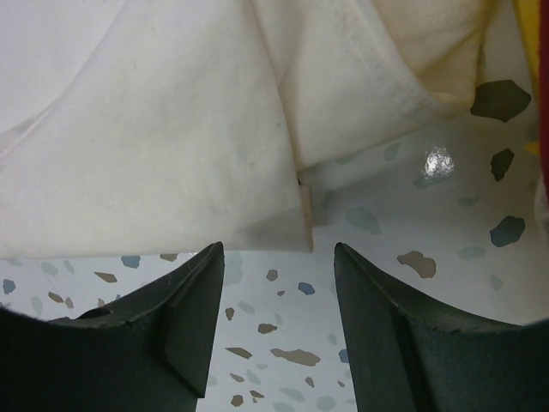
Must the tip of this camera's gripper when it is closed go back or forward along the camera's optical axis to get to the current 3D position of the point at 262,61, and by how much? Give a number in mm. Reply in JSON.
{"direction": "back", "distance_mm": 20}

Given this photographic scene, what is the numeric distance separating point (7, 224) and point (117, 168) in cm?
10.3

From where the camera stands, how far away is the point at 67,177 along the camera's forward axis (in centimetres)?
18.0

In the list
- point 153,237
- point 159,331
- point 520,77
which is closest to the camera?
point 159,331

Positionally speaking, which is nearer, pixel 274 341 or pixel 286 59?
pixel 286 59

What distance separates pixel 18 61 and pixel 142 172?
10.6cm

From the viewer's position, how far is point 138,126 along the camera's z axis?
15.4 cm

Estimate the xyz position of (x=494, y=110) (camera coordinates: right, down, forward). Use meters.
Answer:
(0.086, -0.041, 0.134)

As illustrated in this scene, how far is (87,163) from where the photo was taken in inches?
6.76

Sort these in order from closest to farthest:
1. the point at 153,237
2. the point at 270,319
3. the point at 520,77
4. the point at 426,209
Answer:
the point at 520,77 < the point at 426,209 < the point at 153,237 < the point at 270,319

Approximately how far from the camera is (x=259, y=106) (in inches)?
5.45

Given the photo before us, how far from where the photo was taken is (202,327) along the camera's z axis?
110mm

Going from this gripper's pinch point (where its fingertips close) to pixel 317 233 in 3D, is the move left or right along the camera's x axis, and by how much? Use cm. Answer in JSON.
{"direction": "right", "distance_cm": 2.0}

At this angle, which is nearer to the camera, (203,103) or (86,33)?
(203,103)

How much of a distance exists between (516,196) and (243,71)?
0.127 m

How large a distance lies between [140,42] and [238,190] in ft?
0.242

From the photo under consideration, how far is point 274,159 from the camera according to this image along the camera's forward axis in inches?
5.80

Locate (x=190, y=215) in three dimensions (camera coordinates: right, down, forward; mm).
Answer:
(-45, 2, 167)

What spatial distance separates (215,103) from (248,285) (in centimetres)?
10.9

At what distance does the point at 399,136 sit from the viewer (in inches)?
5.62

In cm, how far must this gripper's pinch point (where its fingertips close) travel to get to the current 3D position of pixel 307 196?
3.2

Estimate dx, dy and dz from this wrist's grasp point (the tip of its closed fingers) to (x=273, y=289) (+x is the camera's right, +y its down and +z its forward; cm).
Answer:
(-0.3, 2.8, 4.9)

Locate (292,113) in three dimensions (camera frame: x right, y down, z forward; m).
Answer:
(0.005, -0.040, 0.139)

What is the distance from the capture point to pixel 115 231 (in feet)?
0.606

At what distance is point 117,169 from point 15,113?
94 millimetres

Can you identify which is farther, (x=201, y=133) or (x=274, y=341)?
(x=274, y=341)

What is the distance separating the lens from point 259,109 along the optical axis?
139 mm
